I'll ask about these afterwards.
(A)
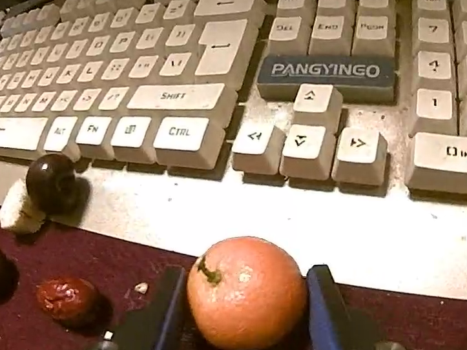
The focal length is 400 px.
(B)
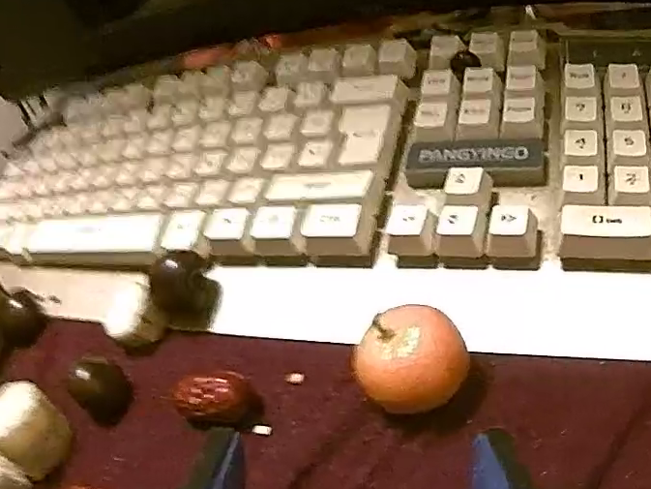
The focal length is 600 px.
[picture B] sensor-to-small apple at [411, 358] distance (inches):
6.8
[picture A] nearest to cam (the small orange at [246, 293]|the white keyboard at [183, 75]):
small orange
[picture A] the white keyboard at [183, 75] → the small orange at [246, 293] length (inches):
4.2
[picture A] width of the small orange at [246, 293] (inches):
1.3
